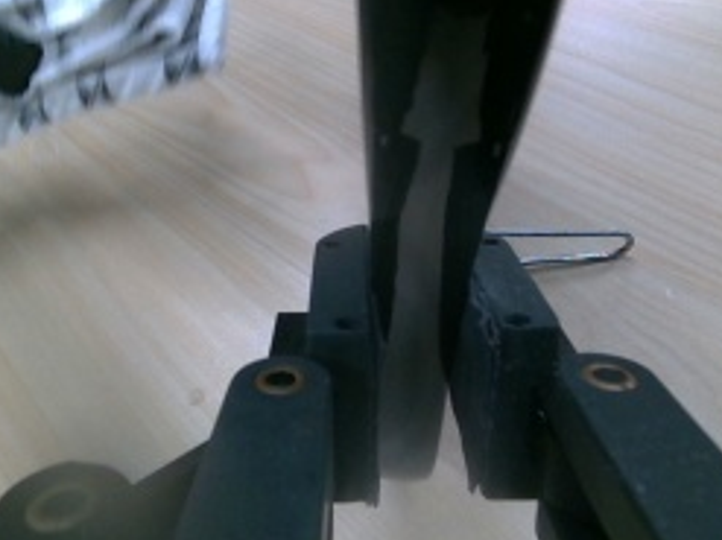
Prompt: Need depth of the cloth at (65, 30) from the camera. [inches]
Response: 8.9 inches

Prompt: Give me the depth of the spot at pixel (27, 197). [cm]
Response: 30.6 centimeters

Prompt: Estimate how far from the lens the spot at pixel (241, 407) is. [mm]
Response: 67 millimeters

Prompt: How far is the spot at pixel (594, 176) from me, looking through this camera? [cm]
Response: 24.4 centimeters

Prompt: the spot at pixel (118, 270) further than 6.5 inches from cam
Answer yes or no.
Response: yes

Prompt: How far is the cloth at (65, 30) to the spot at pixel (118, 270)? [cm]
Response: 9.6 centimeters

